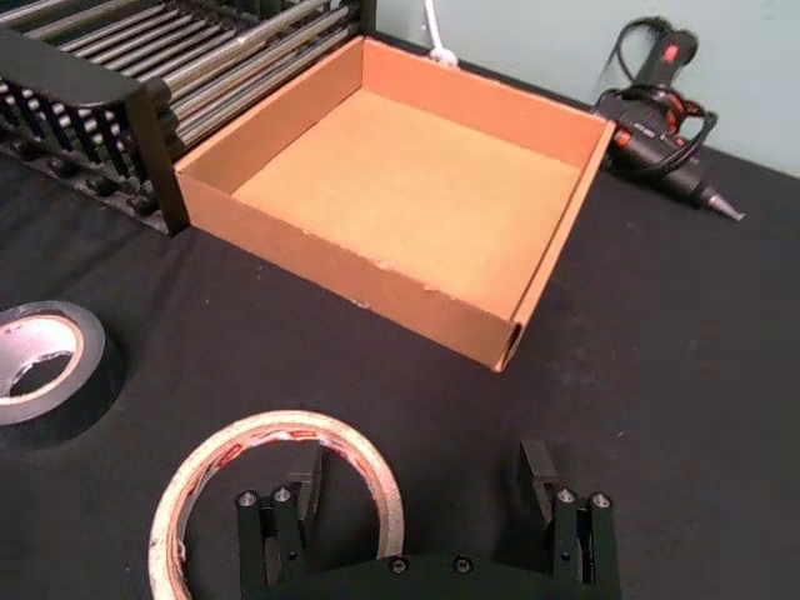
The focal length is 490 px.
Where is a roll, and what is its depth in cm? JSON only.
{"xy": [51, 400], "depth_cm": 18.8}
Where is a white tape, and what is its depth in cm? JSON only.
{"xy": [279, 425], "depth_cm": 20.9}
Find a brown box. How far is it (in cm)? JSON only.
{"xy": [418, 186], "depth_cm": 32.3}
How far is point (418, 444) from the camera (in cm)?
21.5
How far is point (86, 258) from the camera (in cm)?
26.5
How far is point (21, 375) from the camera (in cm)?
21.8
